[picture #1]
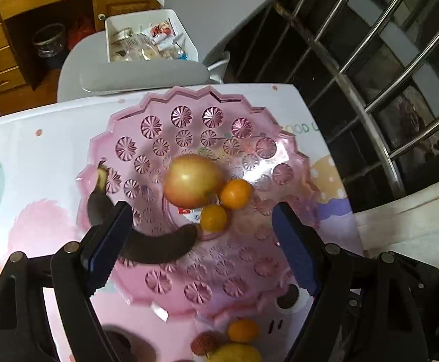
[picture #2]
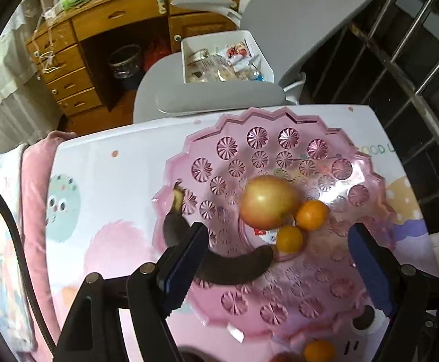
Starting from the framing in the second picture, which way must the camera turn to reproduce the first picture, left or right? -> Right
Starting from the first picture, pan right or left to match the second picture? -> Left
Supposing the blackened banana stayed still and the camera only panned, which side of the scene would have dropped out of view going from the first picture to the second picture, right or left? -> Right
